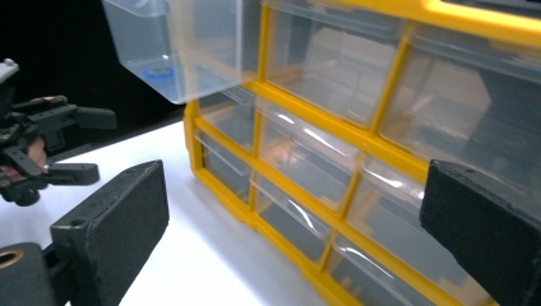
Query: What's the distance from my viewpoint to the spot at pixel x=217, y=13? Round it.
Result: 8in.
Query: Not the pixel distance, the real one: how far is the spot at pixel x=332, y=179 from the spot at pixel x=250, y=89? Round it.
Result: 5in.
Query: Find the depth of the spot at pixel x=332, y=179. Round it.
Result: 10in.
